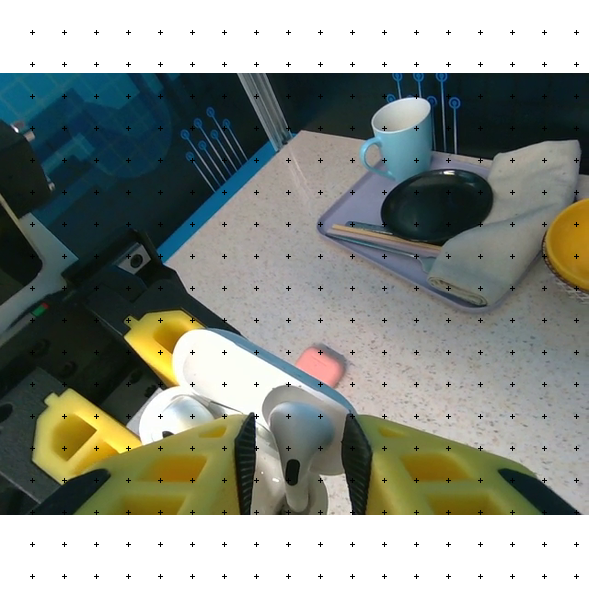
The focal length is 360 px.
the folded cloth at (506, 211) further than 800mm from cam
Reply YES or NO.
NO

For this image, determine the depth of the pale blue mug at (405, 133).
499mm

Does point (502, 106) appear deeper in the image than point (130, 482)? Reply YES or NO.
YES

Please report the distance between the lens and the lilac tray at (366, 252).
531mm

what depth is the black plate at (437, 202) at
517mm

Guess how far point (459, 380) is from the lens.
385mm

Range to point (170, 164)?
728mm

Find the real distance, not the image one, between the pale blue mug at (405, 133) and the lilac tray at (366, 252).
172mm

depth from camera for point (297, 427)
89mm

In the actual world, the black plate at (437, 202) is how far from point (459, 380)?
263mm

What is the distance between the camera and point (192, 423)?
97mm

